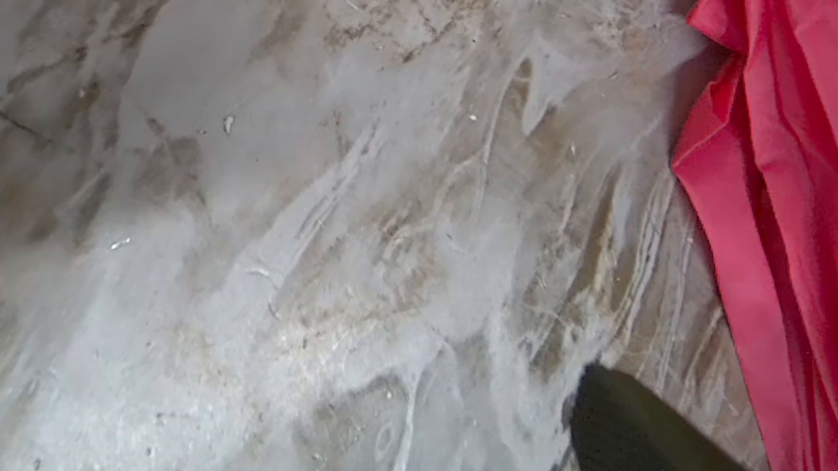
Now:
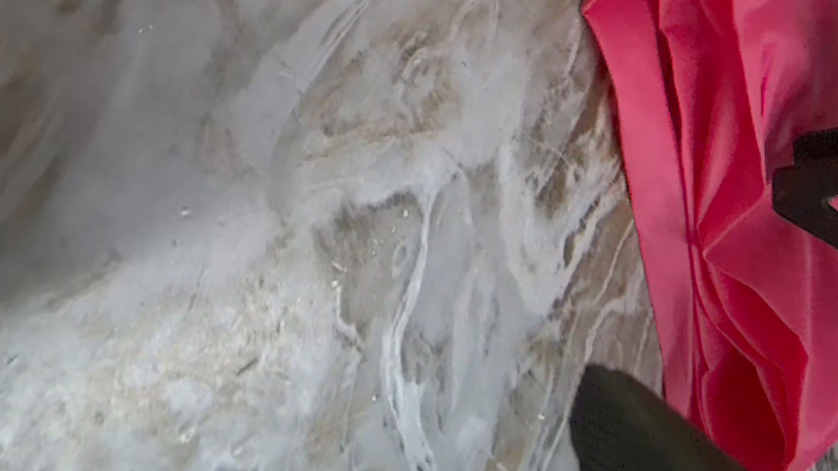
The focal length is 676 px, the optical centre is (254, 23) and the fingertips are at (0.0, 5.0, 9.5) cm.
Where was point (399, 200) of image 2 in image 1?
[381, 383]
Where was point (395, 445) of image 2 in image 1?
out of view
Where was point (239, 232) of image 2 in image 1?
[215, 433]
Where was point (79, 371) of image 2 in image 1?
out of view
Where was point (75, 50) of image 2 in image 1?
[48, 274]
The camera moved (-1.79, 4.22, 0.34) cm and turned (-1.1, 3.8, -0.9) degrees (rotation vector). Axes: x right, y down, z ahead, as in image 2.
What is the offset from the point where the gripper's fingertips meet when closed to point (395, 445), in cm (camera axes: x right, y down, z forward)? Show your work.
Same point in image 1: out of view, so can't triangulate
Depth by eye ~ 17.8 cm
Right of the camera ~ 3.7 cm
Down from the camera ~ 10.4 cm
From the fingertips = (right, down, depth) - fingertips = (3.7, 10.4, 17.8) - (0.0, 5.0, 9.5) = (3.7, 5.4, 8.3) cm
Is that point where the fingertips would close? no
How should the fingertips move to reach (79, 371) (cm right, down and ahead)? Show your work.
Same point in image 1: out of view, so can't triangulate
Depth by eye ~ 14.1 cm
Right of the camera ~ -3.6 cm
Down from the camera ~ 6.8 cm
From the fingertips = (right, down, depth) - fingertips = (-3.6, 6.8, 14.1) - (0.0, 5.0, 9.5) = (-3.6, 1.8, 4.6) cm
Is that point where the fingertips would close? no
